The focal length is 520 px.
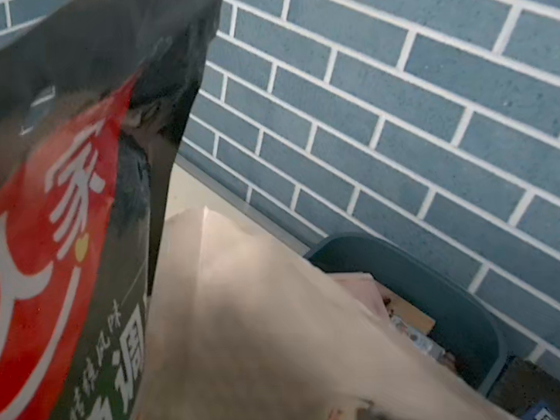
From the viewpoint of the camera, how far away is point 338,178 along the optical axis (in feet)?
1.936

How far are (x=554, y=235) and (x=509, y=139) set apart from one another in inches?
3.12

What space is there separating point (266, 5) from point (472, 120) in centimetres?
20.9

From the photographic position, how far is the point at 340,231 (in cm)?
62.0

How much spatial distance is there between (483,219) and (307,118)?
175 millimetres

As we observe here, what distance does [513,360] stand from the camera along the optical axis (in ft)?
1.845

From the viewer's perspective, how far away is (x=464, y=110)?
48.5cm

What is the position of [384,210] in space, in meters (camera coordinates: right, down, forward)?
(0.094, -0.003, 0.576)

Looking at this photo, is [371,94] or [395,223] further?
[395,223]

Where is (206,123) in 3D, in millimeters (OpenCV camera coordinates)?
(-93, -102, 665)

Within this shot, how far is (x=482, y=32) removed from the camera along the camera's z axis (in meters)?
0.448

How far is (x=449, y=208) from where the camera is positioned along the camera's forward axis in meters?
0.537

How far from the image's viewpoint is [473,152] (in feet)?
1.639

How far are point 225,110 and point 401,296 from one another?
0.260m

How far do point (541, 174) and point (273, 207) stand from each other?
0.896 ft

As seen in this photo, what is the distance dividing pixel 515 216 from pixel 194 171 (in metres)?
0.359

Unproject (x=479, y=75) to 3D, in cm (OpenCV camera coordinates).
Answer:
(14.6, -10.1, 46.5)

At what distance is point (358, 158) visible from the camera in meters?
0.565

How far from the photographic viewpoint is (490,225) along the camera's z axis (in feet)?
1.719
